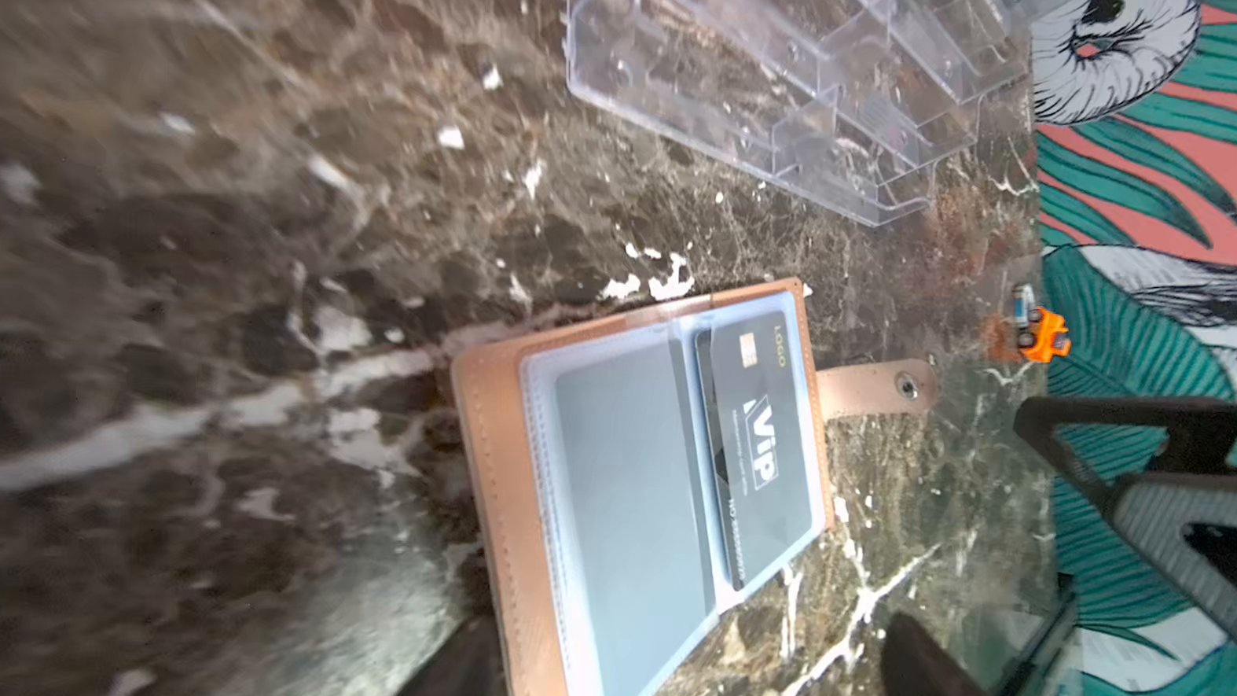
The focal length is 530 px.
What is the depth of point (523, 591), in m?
0.128
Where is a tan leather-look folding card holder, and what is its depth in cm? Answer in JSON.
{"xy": [643, 425], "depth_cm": 15.7}
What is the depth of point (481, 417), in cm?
12.4
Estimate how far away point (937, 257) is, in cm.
36.0
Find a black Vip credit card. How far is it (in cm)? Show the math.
Position in the image: (757, 444)
Endpoints: (738, 320), (775, 561)
Size in the image = √((775 − 738)² + (561 − 320)²) = 244 px
Physical size ≈ 8.6 cm
Depth = focal length × physical size ÷ size in the image = 530 × 8.6 ÷ 244 = 18.7 cm
